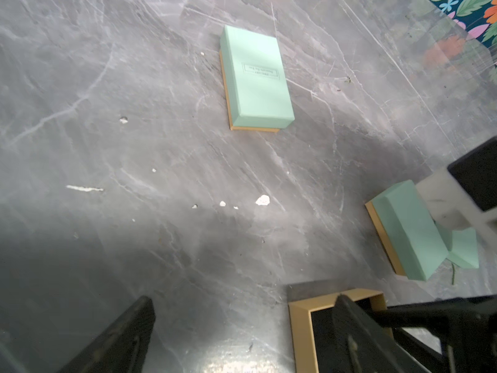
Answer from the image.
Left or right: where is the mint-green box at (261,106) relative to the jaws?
right
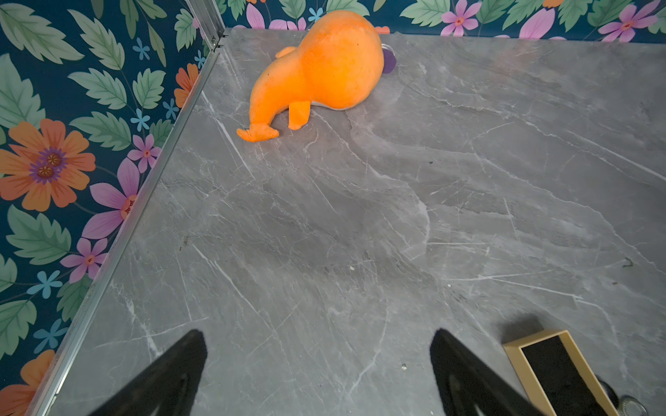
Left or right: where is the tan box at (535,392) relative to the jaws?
right
